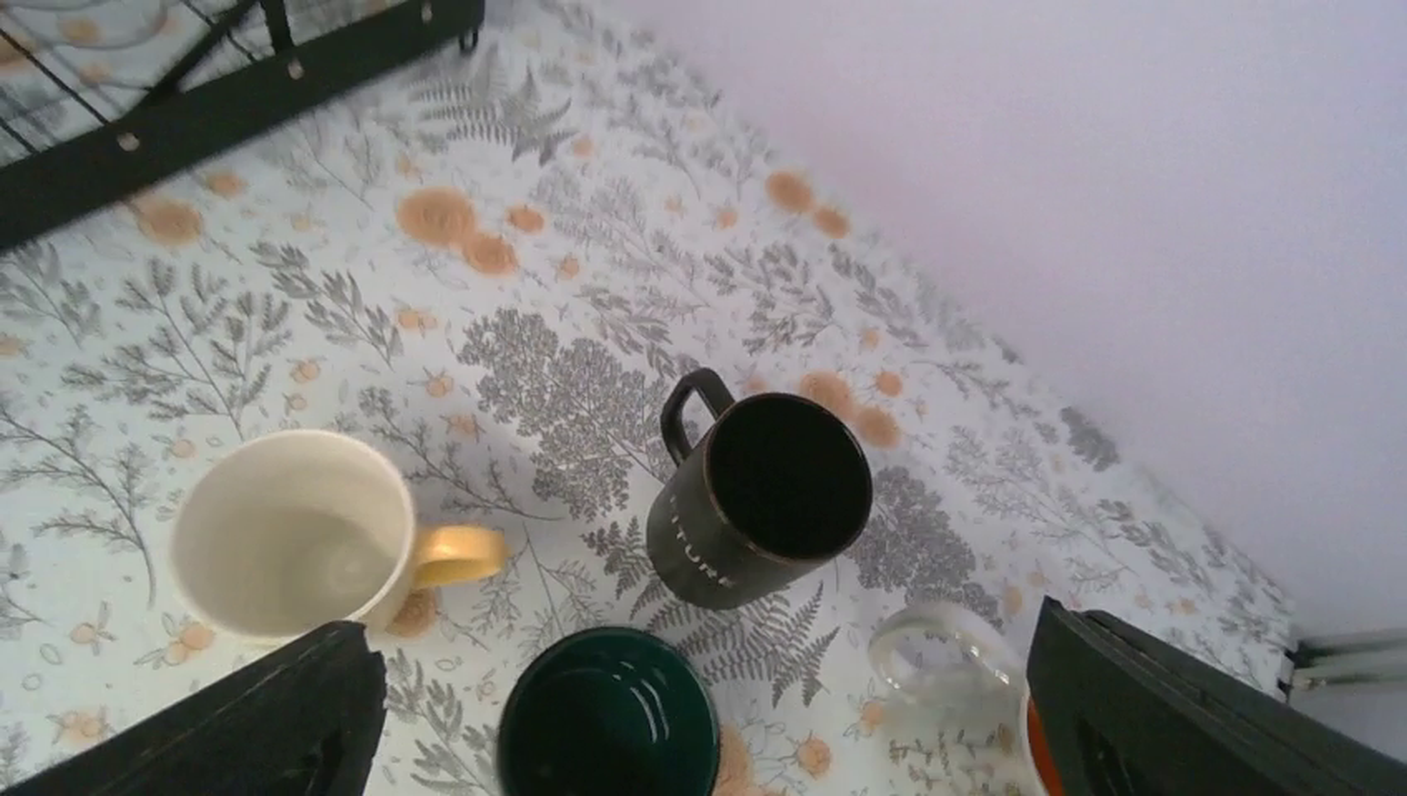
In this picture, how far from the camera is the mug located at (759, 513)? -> ~40.7 cm
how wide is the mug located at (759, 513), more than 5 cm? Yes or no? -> yes
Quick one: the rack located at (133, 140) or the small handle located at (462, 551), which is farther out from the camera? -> the rack
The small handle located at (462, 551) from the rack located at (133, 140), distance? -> ~28.0 cm
